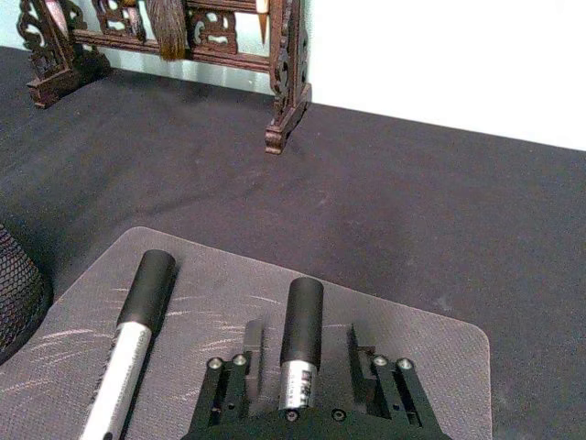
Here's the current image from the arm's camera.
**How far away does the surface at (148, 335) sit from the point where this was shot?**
The surface at (148, 335) sits 177mm from the camera.

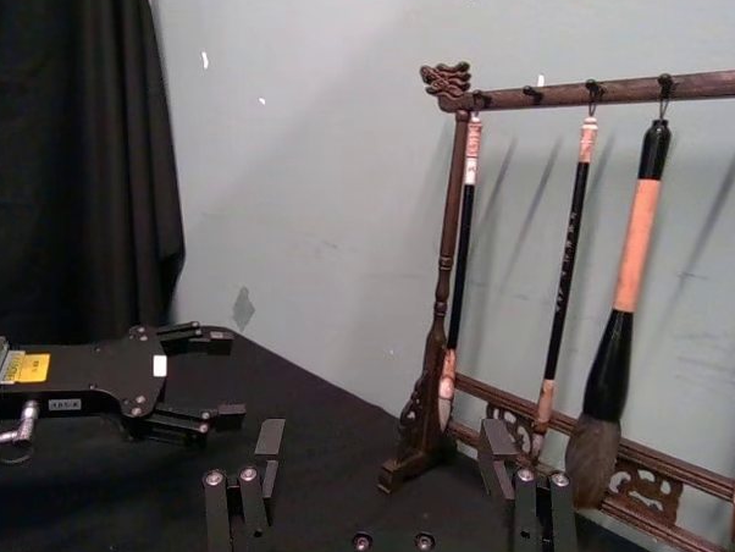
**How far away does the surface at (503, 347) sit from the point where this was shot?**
The surface at (503, 347) sits 453mm from the camera.

